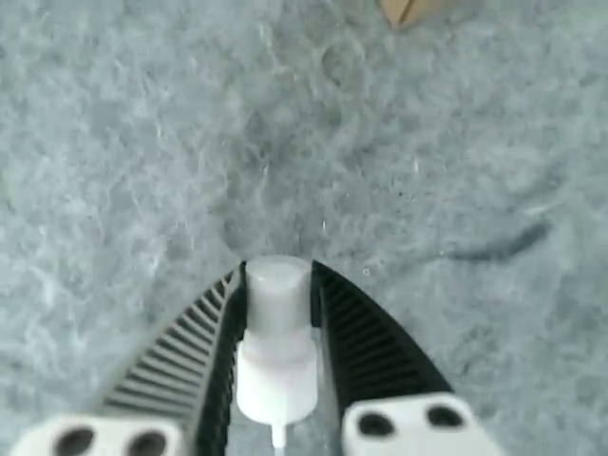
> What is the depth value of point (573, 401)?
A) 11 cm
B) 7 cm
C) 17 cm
C
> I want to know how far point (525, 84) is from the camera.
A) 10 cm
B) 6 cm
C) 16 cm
C
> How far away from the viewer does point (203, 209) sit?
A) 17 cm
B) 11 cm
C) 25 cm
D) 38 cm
A
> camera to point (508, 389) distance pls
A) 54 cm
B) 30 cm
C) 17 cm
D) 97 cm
C
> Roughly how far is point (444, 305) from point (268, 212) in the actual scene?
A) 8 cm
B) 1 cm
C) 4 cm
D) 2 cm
A
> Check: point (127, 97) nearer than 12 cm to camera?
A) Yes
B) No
B
